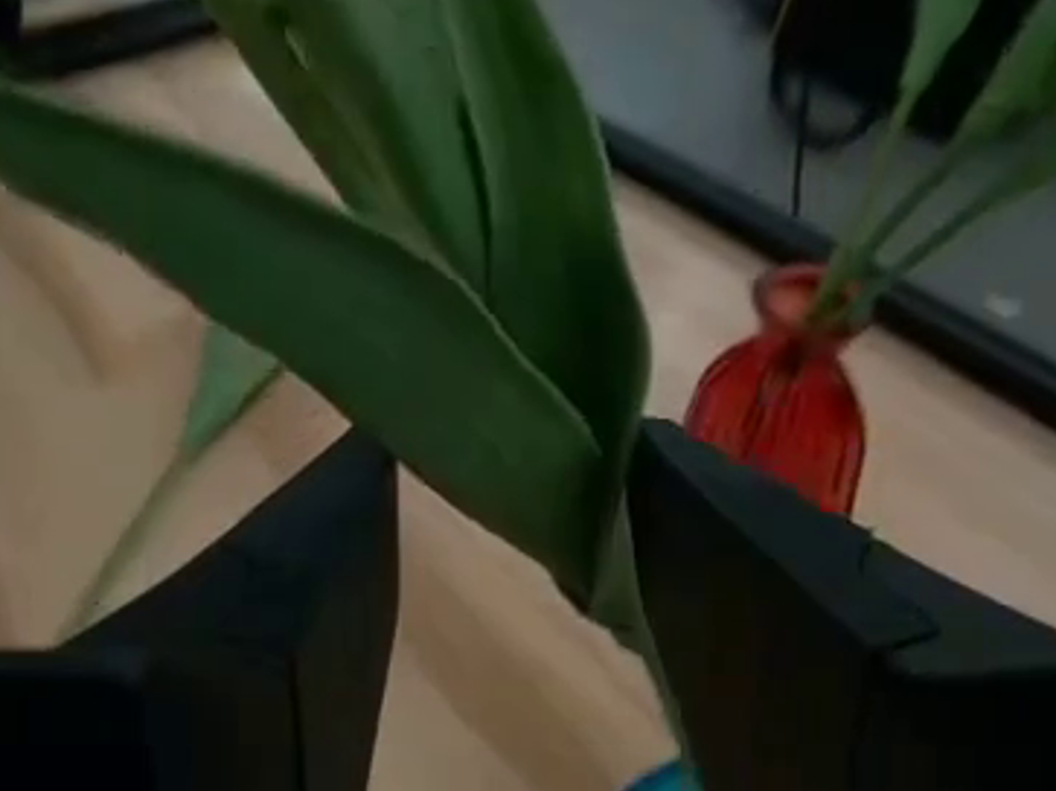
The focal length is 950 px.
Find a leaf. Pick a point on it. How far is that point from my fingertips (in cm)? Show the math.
Where the fingertips would meet: pixel (524, 455), depth: about 10.9 cm
Leaf: pixel (350, 306), depth: about 9.1 cm
Ahead = object depth - fingertip depth = 9.1 - 10.9 = -1.8 cm
Right of the fingertips: about -1.8 cm
Down from the fingertips: about -1.7 cm
Straight-line distance = sqrt(ahead^2 + right^2 + down^2) = sqrt((-1.8)^2 + (-1.8)^2 + (-1.7)^2) = 3.1 cm
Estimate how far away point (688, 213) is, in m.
0.529
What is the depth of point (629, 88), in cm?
243.8
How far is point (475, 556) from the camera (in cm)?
35.5
